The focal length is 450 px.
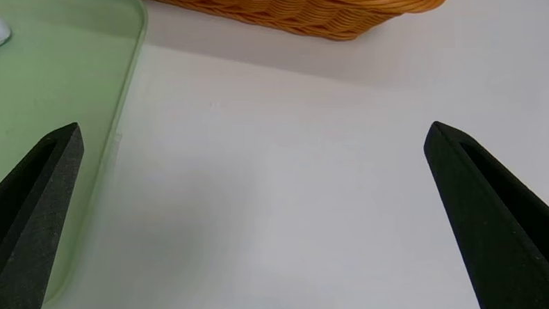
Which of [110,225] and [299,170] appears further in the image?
[299,170]

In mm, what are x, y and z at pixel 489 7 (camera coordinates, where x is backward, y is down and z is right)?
(-448, -137, 197)

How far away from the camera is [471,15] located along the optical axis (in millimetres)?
440

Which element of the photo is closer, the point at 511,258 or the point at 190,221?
the point at 511,258

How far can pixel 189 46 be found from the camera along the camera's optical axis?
0.368 metres

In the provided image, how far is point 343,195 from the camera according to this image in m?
0.341

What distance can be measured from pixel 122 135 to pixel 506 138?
305 millimetres

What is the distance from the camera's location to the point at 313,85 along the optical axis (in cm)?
37.5

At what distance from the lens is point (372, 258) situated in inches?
12.83

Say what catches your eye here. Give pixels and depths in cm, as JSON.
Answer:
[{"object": "desk", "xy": [265, 217], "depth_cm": 32.2}]

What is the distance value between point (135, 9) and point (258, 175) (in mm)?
174

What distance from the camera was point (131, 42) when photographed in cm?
35.5

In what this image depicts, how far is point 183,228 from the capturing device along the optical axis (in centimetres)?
30.7

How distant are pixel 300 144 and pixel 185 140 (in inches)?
3.44

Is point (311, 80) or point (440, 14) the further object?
point (440, 14)

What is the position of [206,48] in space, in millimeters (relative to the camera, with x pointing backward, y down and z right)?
(-370, -88, -58)

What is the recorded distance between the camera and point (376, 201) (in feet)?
1.130

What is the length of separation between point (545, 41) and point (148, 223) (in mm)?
388
